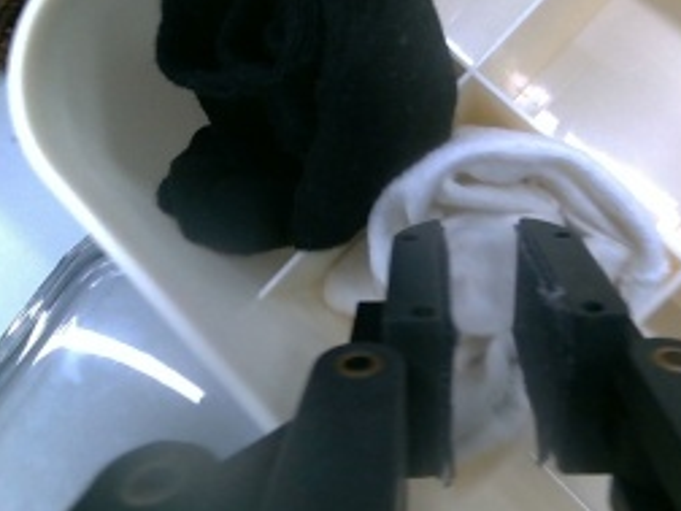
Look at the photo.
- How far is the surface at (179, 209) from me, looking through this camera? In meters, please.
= 0.124
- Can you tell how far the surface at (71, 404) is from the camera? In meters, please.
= 0.195
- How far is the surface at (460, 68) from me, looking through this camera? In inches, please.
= 4.6
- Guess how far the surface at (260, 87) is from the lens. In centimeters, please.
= 9.7
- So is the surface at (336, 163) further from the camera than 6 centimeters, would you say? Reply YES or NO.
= YES
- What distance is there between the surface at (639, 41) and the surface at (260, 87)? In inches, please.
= 4.3
